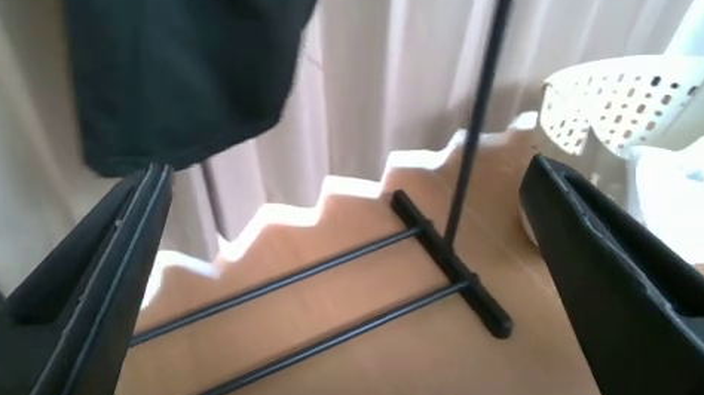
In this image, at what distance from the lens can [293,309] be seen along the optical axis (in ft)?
3.220

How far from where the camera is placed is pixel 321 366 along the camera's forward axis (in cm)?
89.7

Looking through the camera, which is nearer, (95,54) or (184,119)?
(95,54)

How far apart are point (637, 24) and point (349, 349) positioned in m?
1.143

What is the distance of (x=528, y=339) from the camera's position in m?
0.948

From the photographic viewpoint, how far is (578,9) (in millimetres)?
1185

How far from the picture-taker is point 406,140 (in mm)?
1236

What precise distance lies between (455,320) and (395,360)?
5.86 inches

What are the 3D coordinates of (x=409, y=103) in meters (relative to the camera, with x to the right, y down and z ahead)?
(0.128, -0.219, 1.145)

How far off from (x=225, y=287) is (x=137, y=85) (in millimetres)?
746

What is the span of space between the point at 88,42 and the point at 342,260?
808 mm

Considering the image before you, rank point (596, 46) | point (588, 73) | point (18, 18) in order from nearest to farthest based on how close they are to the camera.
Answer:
point (18, 18)
point (588, 73)
point (596, 46)

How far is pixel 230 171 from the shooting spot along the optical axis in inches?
37.75

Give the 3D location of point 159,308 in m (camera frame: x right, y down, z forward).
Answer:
(-0.397, 0.227, 0.976)

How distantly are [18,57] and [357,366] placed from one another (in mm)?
732

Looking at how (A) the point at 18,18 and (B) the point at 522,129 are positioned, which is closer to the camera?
(A) the point at 18,18

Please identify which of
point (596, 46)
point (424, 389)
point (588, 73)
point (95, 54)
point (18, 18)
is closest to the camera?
point (95, 54)

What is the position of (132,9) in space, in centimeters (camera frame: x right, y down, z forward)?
(-14.1, -12.1, 30.2)

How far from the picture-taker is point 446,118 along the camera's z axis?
47.11 inches

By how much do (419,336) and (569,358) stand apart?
26.9cm

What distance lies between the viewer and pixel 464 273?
3.326 ft

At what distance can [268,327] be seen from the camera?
3.122 ft

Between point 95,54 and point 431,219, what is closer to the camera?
point 95,54
